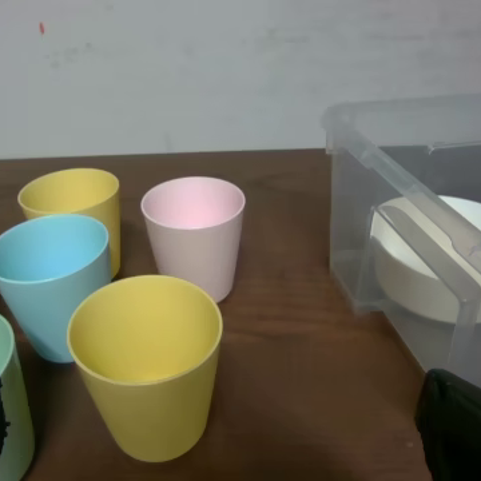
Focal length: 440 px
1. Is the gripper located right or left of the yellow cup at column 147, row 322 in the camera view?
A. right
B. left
A
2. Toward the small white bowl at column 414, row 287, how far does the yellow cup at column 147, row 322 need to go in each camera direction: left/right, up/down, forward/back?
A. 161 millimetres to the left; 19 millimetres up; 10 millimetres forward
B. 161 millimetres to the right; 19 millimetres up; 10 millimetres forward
B
